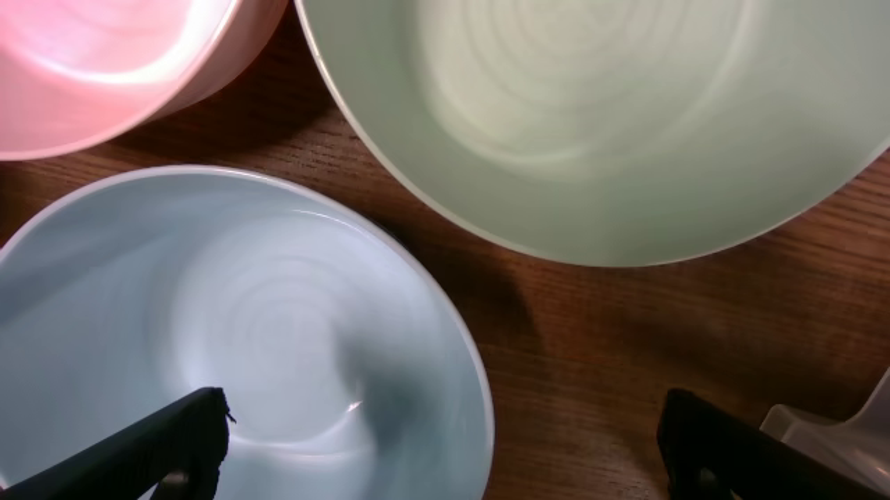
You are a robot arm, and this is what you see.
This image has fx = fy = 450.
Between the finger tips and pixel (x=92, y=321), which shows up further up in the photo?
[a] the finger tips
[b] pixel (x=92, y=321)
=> [b]
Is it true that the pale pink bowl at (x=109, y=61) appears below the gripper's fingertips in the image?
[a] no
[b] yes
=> [a]
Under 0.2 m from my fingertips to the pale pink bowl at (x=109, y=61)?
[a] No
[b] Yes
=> [b]
